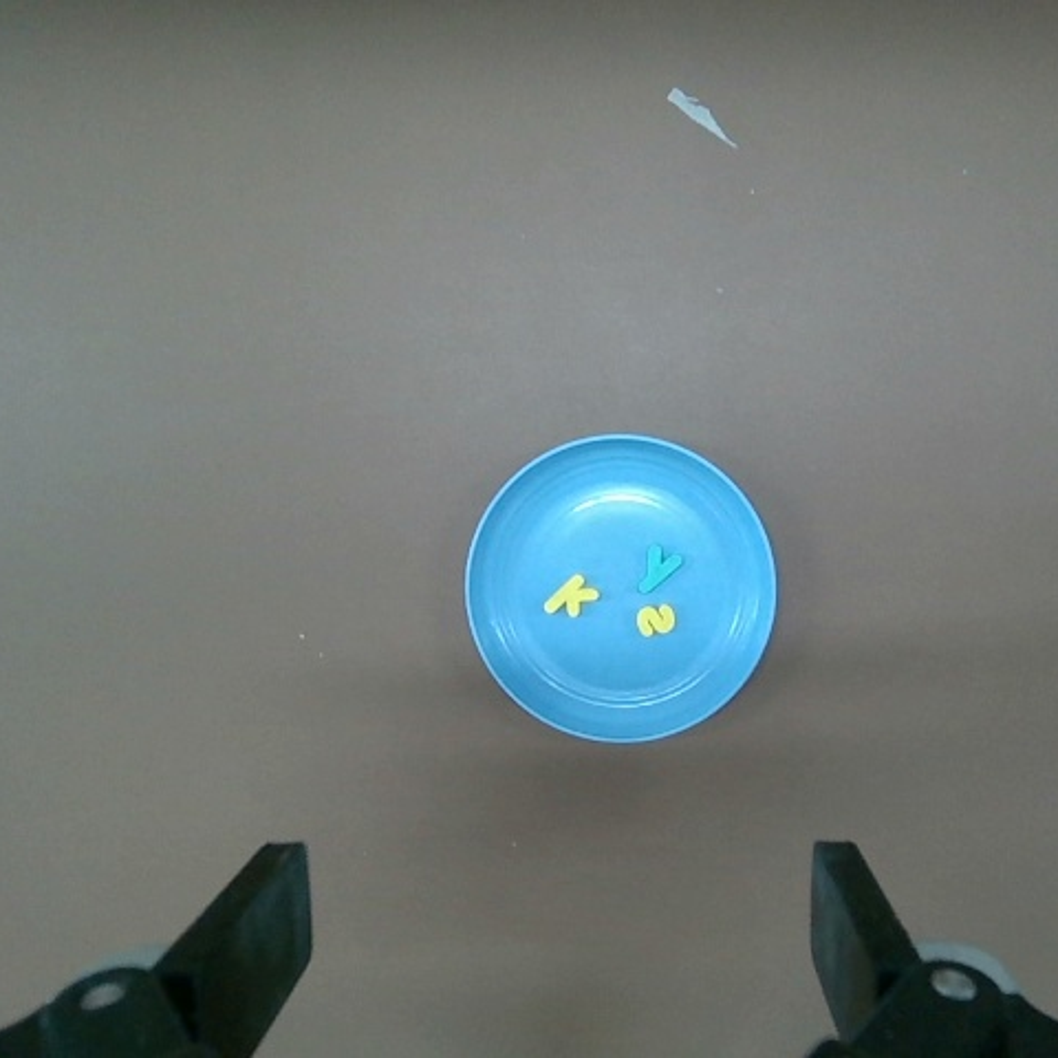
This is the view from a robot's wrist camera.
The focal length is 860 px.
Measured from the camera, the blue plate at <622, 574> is 55.9 cm away.
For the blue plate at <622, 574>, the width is 19.6 cm.
